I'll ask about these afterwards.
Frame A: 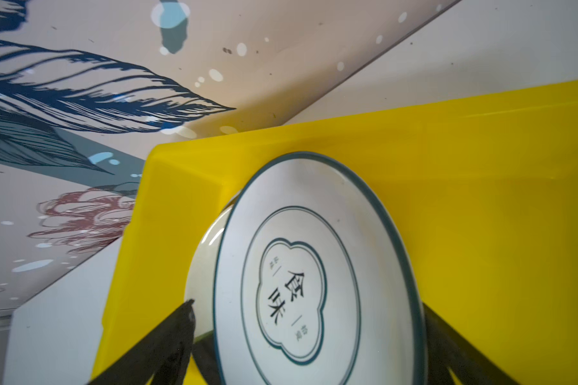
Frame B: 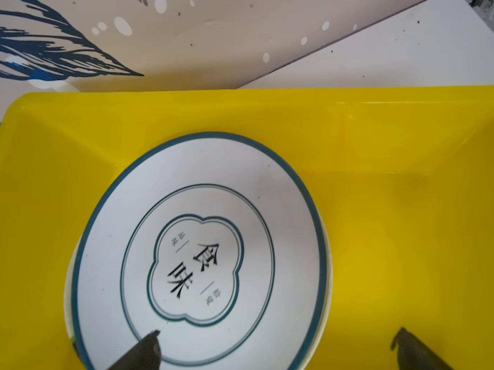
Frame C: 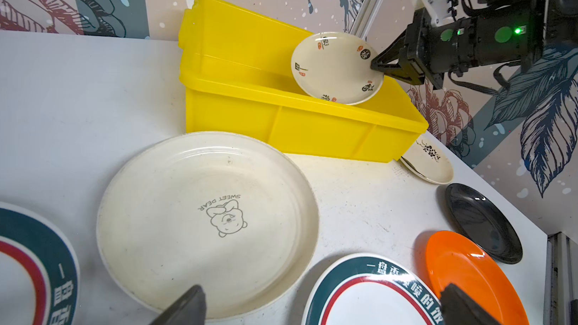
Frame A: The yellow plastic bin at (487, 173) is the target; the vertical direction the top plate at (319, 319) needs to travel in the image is up.
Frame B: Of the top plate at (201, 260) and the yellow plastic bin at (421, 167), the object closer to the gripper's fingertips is the top plate.
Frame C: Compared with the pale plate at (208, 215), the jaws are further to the right in the image.
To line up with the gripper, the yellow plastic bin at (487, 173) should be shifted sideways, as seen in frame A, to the left.
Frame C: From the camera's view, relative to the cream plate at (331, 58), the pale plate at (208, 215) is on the left.
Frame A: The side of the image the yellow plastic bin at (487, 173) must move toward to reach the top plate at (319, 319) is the left.
